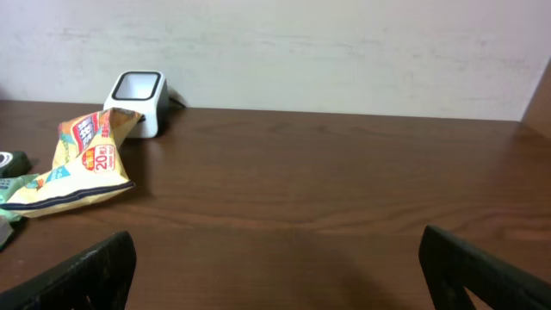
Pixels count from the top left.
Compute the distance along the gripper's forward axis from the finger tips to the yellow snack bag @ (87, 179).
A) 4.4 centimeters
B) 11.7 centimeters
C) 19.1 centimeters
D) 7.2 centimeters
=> C)
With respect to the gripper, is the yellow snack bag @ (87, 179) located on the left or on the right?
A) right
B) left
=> B)
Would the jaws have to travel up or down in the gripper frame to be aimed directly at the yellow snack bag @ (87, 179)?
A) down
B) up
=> A)
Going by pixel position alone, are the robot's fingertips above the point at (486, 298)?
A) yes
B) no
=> A)
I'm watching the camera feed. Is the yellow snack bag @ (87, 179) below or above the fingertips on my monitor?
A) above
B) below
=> A)
